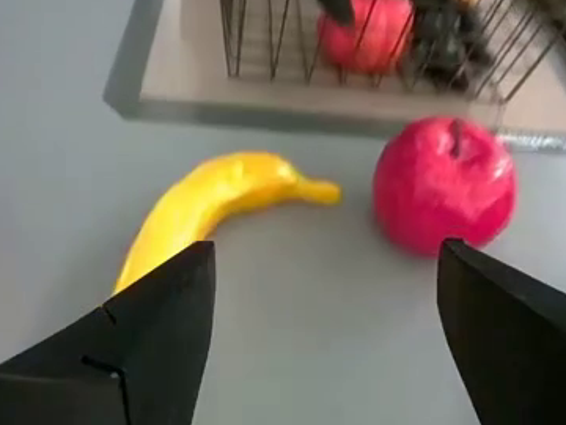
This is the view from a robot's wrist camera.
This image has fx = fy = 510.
How much does the wrist need to advance for the fingertips to be even with the banana at 214,208 in cm? Answer: around 15.9 cm
Before grasping the banana at 214,208, should you move the gripper right? (yes/no) Answer: no
